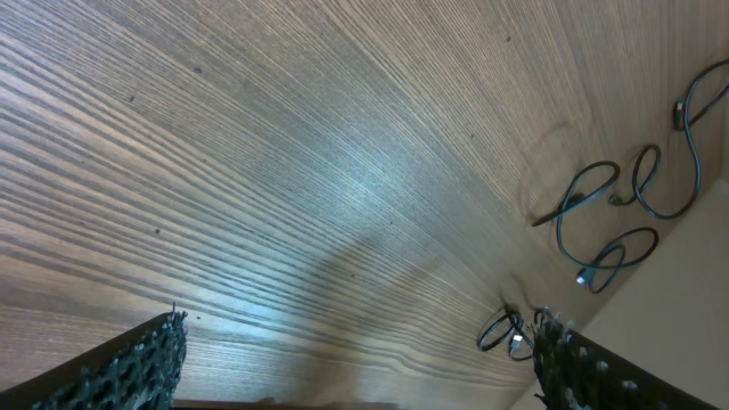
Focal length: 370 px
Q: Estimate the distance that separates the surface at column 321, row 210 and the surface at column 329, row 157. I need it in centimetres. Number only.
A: 4.7
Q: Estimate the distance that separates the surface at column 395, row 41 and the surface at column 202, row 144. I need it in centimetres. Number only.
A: 15.5
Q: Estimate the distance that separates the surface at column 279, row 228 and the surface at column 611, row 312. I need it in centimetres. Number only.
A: 83.7
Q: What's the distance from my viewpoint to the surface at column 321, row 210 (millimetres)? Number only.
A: 313
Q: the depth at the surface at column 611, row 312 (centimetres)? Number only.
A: 81.9
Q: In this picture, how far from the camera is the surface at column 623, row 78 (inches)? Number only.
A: 17.1
